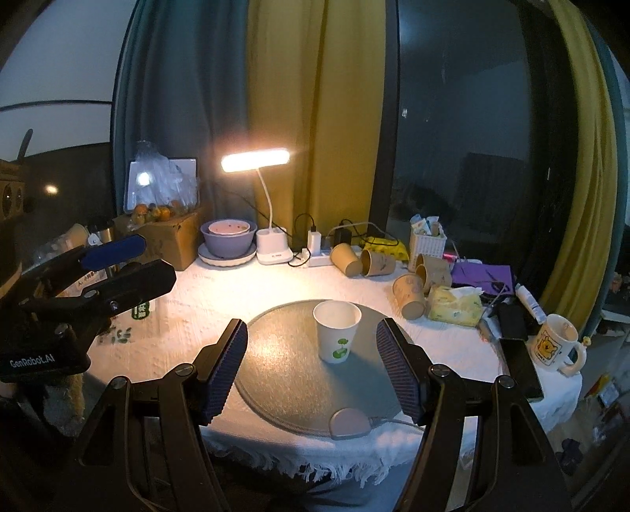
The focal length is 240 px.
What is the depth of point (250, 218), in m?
0.72
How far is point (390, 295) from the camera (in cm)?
56.2
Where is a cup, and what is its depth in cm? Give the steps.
Location: (337, 332)
Endpoints: (317, 332), (356, 332)
Span in pixels = 356 - 317 = 39 px
Actual span ≈ 5.6 cm
Distance = focal length · actual span / span in pixels = 240 · 5.6 / 39 = 34.5 cm
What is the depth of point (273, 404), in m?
0.28
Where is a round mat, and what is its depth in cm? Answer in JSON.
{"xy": [284, 378], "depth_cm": 32.8}
